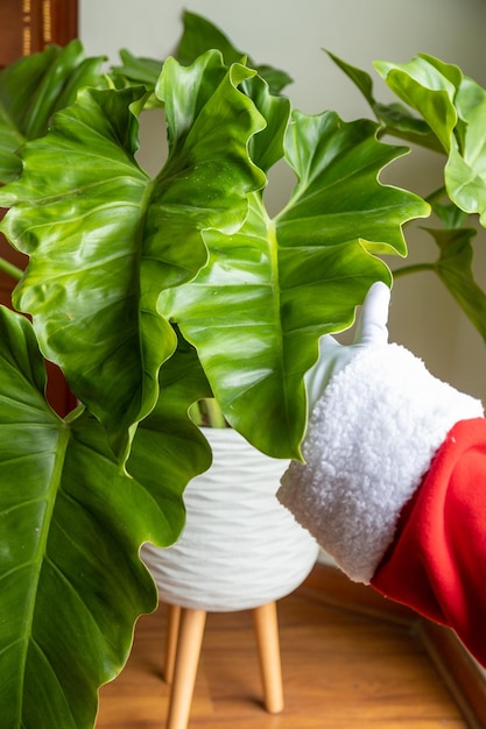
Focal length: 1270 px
would the wooden stool leg at [269, 656] be more than 0.01 meters across
(yes/no) yes
Looking at this photo, is the large green leaf at [293, 276] or the wooden stool leg at [269, 656] farther from where the picture was taken? the wooden stool leg
Quick check: how far is the large green leaf at [293, 276] from the textured white planter at [233, 536]? 0.40 meters
width of the textured white planter? 0.17 meters
Camera-to-textured white planter range? 1.23 meters
